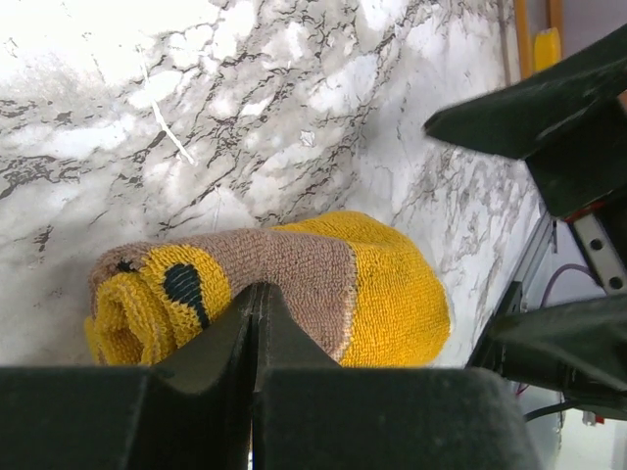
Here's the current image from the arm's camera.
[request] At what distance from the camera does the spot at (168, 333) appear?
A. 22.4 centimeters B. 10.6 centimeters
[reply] B.
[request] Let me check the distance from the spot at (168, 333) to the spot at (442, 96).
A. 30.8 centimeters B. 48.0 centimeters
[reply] A.
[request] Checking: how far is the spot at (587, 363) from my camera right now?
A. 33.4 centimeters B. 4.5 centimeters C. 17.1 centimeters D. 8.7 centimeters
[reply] C.
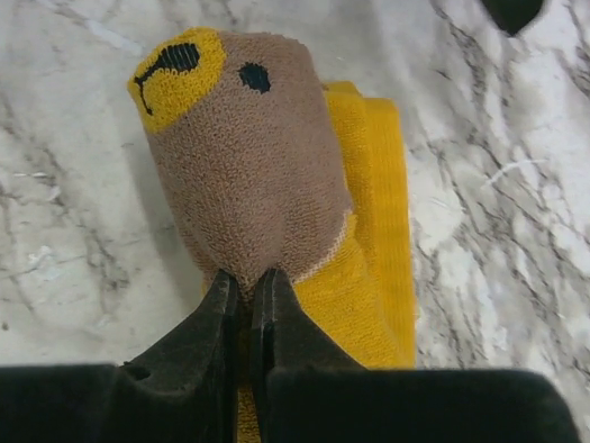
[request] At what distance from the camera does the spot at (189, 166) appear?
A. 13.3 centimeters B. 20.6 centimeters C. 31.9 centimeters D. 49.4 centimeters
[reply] A.
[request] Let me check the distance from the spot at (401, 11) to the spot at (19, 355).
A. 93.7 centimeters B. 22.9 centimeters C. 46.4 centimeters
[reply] B.
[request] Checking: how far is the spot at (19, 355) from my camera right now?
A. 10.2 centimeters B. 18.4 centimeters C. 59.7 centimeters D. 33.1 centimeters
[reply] B.
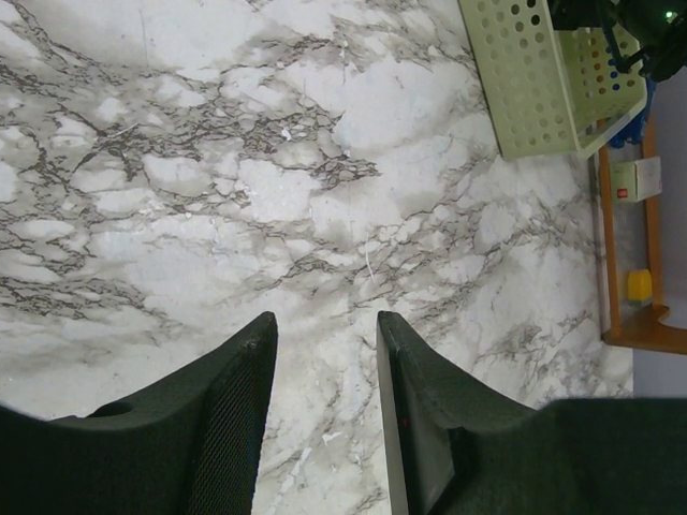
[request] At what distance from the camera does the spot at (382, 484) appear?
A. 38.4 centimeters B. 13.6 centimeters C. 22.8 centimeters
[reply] A.
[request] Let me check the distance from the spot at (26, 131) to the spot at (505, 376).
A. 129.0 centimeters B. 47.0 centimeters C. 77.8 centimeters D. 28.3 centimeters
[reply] B.
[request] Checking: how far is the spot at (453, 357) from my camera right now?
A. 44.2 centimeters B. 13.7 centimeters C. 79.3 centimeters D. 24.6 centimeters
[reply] A.
